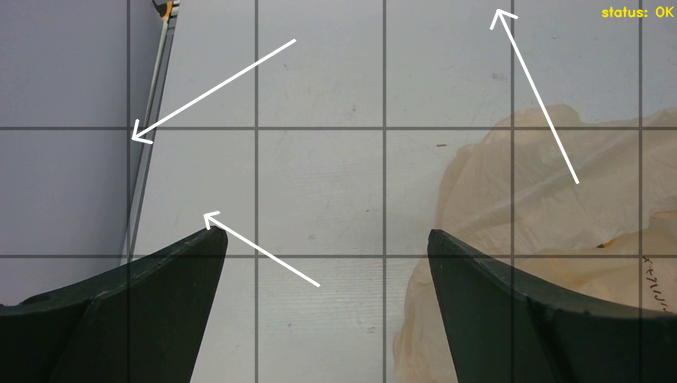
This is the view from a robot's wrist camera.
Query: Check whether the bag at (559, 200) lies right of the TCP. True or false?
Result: true
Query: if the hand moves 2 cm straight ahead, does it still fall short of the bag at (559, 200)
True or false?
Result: true
